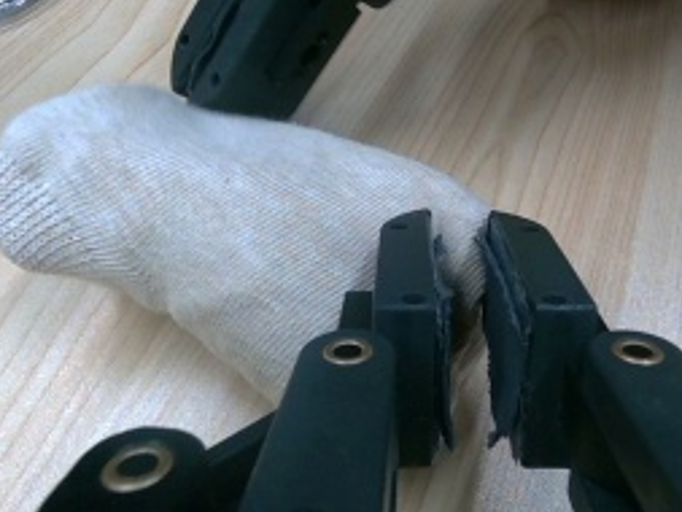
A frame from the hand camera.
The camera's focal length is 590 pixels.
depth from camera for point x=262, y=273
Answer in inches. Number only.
4.0

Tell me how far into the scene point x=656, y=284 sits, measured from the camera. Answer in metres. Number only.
0.125

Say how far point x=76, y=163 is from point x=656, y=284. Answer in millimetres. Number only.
120

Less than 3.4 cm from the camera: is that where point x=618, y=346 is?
no

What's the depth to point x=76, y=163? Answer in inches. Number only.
4.2

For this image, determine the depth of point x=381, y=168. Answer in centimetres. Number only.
10.1

